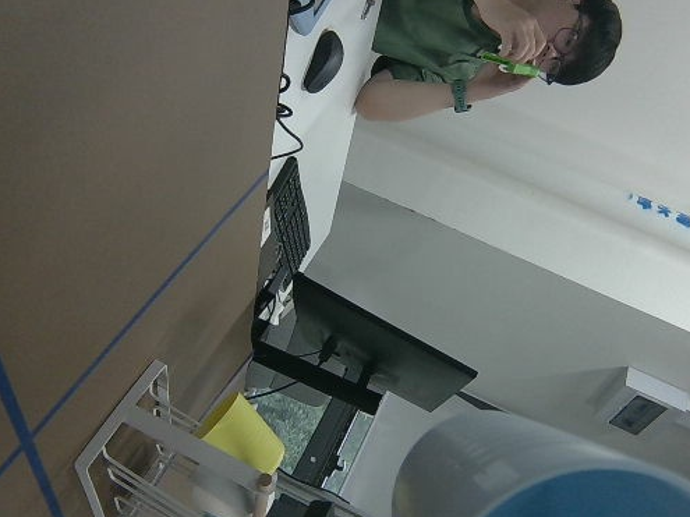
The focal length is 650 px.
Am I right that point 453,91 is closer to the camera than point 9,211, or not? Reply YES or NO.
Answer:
NO
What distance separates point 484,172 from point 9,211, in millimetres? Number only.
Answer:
2344
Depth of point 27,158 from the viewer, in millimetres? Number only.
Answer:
374
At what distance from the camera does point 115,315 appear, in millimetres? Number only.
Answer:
566
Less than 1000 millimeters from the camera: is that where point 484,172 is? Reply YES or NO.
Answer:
NO
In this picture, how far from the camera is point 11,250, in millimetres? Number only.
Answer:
397
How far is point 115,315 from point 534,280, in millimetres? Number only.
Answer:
2022
